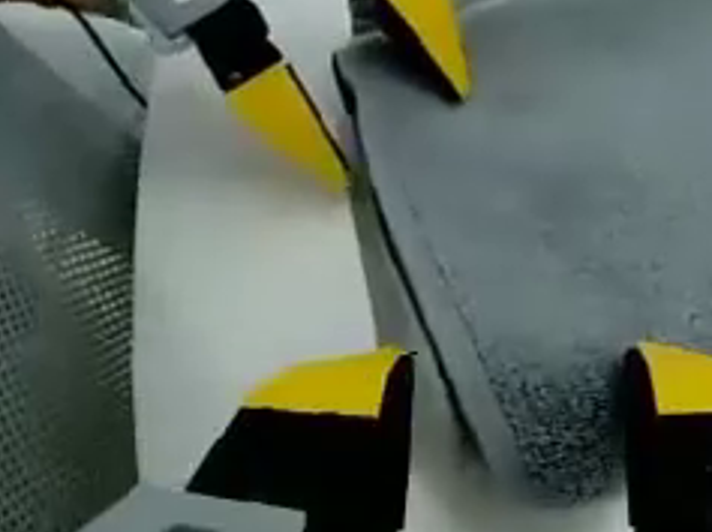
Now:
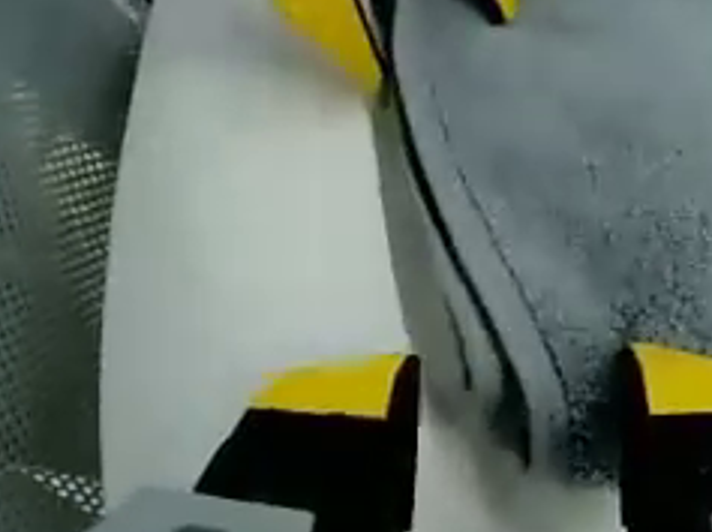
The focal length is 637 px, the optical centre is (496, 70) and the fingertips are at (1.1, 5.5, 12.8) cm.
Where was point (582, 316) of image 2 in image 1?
[555, 367]
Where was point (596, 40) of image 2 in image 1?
[550, 109]
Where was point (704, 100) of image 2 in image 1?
[658, 151]
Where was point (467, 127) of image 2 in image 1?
[434, 208]
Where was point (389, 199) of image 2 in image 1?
[371, 281]
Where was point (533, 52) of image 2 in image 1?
[490, 128]
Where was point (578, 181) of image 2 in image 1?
[537, 246]
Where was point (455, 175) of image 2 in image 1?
[426, 254]
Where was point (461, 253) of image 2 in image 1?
[433, 330]
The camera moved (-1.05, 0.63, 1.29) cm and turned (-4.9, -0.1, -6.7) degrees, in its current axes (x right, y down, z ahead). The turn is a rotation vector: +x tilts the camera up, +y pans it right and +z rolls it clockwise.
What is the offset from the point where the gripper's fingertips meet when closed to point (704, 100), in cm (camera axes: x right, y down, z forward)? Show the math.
Same point in image 1: (658, 151)
Lens distortion: small
With the camera's turn undone = (658, 151) rotated by (4.9, 0.1, 6.7) degrees = (651, 114)
Shift in x = 651 - 704 = -53 px
Pixels from centre = 651 - 496 = 155 px
Depth = (focal length × move right - pixels from centre × move ahead) / shift = (637 × (-1.05) - 155 × 1.29) / (-53) = (-668.85 - 199.95) / (-53) = -868.8 / (-53) = 16.4 cm
Right of the camera ≈ 5.6 cm
Down from the camera ≈ 0.8 cm
Offset = (right, down, depth) - fingertips = (5.6, 0.8, 16.4) - (1.1, 5.5, 12.8) = (4.5, -4.7, 3.6) cm
Between the fingers? no
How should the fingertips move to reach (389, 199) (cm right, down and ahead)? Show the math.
Same point in image 1: (371, 281)
Lens distortion: too large to triangulate
Estimated depth ≈ 16.0 cm
Right of the camera = (x - centre x) × depth / focal length = (389 - 496) × 16.0 / 637 = -2.7 cm
Down from the camera = (y - centre y) × depth / focal length = (199 - 70) × 16.0 / 637 = 3.2 cm
Offset = (right, down, depth) - fingertips = (-2.7, 3.2, 16.0) - (1.1, 5.5, 12.8) = (-3.8, -2.3, 3.2) cm
Between the fingers? no
